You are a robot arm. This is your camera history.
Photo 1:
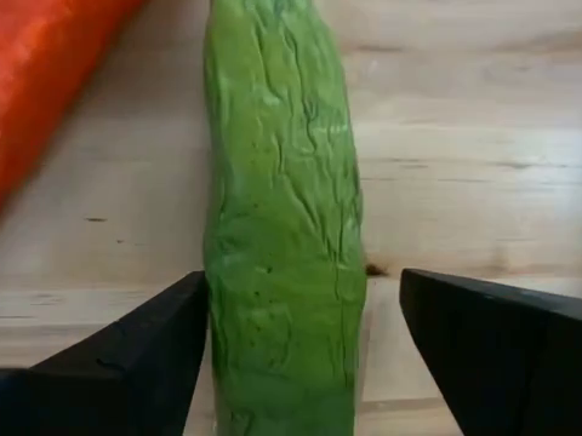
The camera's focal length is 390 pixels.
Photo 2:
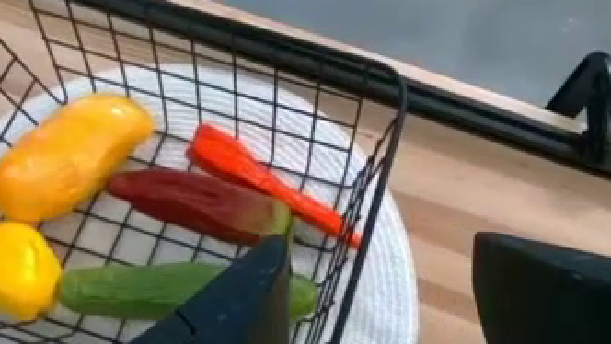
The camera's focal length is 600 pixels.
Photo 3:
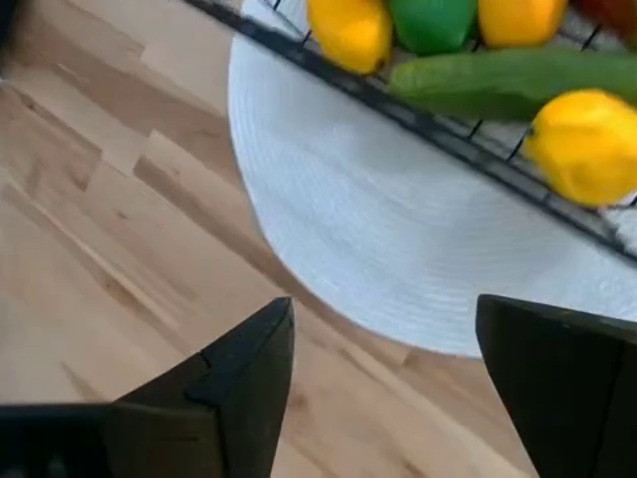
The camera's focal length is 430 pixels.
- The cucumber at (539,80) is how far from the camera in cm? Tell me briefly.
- 22.4 cm or so.
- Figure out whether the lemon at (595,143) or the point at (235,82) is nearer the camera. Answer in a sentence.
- The lemon at (595,143) is closest.
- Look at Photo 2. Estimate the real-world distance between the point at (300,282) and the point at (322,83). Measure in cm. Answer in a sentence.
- They're about 17.5 cm apart.
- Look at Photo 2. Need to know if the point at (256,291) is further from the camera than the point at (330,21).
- Nope
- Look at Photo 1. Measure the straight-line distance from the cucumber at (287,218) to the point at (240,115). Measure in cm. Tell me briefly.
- Somewhere around 2.4 cm.
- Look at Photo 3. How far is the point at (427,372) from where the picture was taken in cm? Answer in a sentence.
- It's roughly 28.4 cm from the lens.
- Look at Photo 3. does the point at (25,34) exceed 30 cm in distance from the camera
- Yep
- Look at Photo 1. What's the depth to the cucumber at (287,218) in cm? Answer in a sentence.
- It's about 8.5 cm away.
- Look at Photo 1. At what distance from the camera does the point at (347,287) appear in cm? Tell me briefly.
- Approximately 9.0 cm.
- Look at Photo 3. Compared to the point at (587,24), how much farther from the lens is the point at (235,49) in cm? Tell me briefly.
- by 9.6 cm
